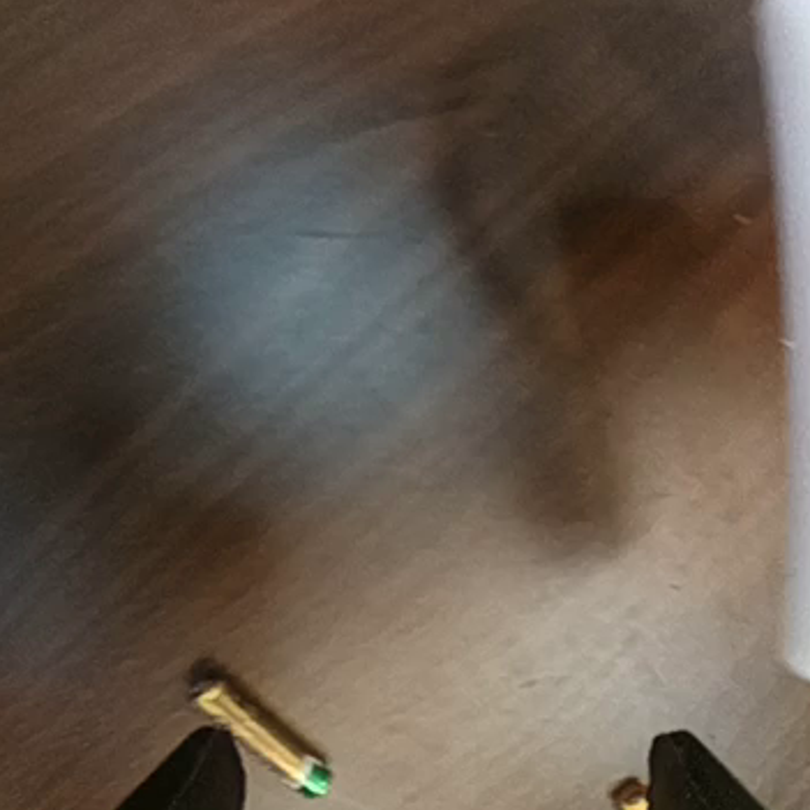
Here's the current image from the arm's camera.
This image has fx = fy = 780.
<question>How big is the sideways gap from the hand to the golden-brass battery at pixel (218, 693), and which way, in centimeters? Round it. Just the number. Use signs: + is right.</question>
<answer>-6</answer>
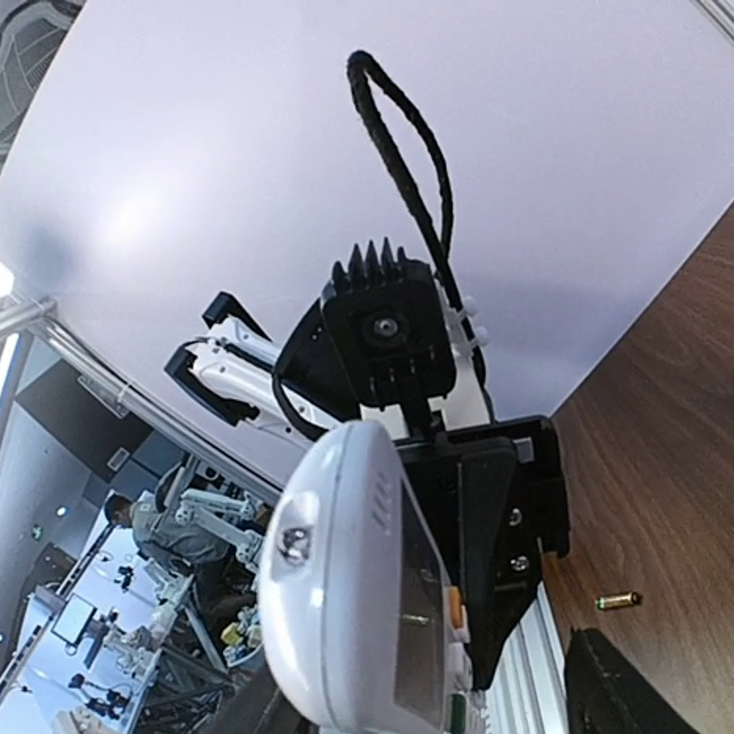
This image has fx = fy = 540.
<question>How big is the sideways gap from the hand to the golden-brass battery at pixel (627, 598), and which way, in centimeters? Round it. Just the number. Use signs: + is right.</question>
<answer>+16</answer>
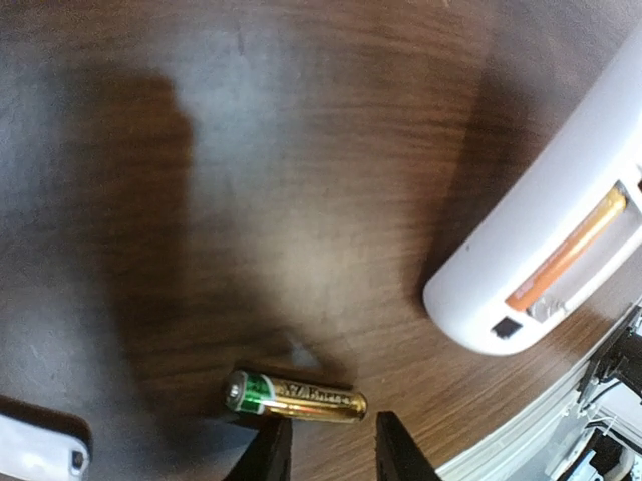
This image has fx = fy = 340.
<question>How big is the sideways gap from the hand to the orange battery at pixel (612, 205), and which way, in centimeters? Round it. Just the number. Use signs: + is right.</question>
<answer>+7</answer>
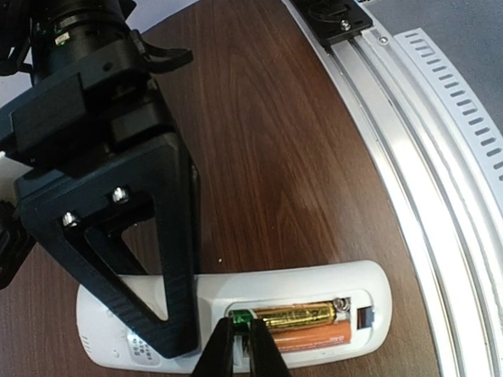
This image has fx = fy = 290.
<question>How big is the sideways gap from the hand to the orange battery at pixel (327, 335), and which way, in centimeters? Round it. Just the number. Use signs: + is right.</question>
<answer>+3</answer>
